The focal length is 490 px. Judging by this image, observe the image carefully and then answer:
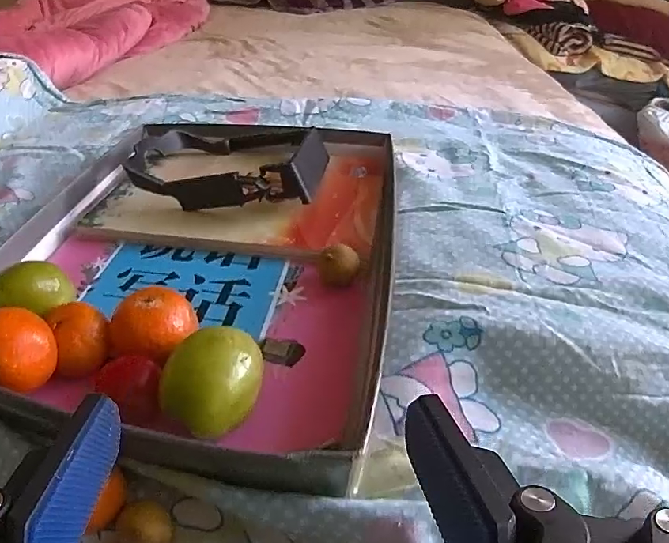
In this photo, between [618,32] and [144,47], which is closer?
[144,47]

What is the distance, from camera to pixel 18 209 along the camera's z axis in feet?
1.07

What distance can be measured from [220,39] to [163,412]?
1.00 meters

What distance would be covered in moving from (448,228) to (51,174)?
1.141 ft

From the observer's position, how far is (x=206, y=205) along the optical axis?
0.32 meters

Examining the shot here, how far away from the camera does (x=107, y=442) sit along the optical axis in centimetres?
10.0

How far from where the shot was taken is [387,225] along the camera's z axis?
29.5 centimetres

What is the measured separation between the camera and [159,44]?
957 mm

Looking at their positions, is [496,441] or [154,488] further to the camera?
[496,441]

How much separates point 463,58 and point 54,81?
71.7 centimetres

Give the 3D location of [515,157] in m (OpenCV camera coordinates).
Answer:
(0.182, -0.111, 0.452)

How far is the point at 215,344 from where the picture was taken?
184 mm

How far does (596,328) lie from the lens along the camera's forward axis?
241 millimetres

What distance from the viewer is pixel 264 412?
204 mm

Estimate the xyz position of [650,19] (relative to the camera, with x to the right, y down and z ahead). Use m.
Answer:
(1.139, -0.861, 1.273)

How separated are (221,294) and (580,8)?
5.467 ft

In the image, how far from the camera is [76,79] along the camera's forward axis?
2.237 ft

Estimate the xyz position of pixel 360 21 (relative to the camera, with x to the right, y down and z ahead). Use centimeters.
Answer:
(8.6, -66.7, 118.9)

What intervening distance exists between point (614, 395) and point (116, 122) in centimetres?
54.0

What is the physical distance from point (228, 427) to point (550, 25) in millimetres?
1635

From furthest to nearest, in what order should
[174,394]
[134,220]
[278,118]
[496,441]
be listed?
[278,118], [134,220], [496,441], [174,394]

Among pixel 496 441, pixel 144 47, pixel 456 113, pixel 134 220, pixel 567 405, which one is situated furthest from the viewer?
pixel 144 47

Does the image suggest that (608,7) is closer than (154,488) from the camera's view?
No
